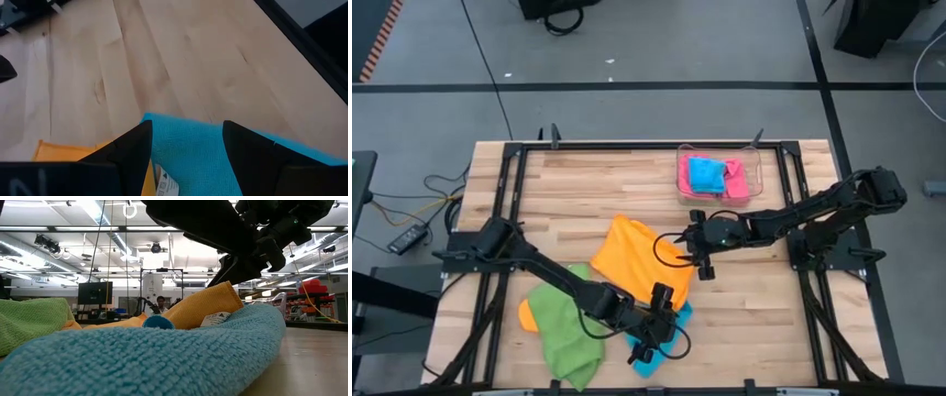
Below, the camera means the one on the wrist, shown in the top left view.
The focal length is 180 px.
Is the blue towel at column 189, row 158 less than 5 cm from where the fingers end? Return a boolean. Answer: False
